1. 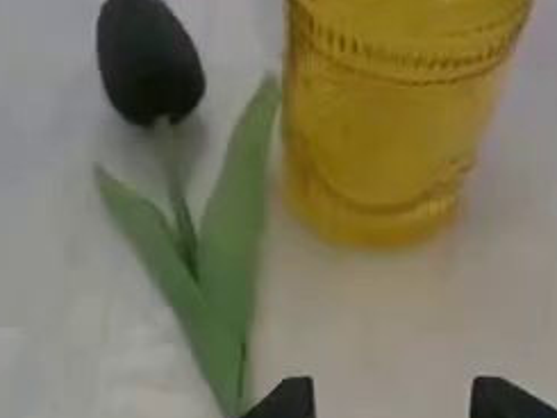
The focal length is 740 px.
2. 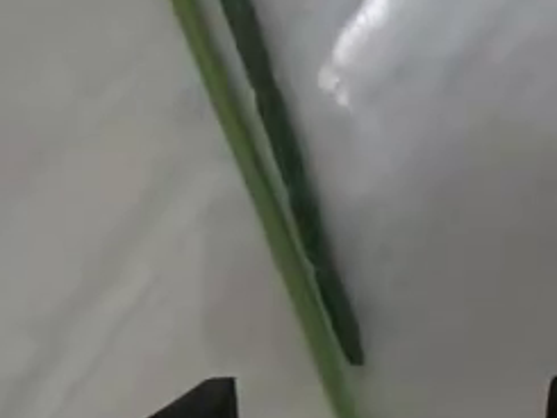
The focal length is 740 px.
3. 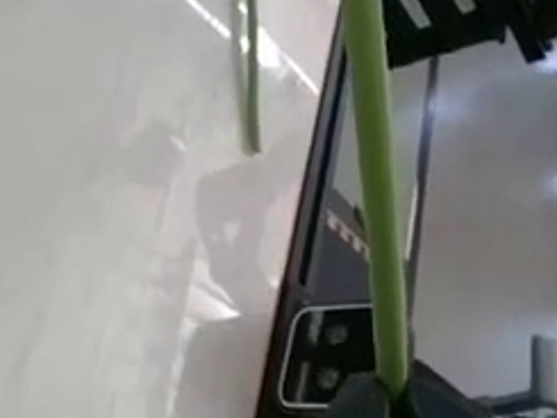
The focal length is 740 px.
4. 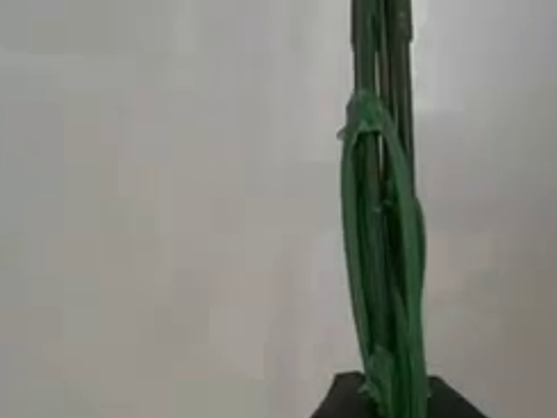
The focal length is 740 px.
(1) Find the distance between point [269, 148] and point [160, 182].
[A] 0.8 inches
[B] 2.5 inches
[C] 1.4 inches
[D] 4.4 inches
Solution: C
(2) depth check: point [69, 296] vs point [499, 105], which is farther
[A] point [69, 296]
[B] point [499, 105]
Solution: A
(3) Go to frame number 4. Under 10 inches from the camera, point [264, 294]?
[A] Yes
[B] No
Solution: A
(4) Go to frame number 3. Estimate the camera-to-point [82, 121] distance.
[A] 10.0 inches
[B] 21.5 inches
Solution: A
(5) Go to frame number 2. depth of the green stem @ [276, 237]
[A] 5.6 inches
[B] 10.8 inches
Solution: A
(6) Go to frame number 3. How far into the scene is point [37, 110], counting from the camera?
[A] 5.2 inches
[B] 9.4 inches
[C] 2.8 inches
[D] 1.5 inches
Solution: B
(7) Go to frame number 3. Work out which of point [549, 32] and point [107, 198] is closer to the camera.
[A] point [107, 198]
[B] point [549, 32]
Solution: A
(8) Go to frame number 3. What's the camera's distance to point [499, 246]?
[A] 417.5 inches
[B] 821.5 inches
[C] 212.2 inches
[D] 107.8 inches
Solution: D
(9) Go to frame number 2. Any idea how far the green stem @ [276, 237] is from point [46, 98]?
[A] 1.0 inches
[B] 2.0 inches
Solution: B
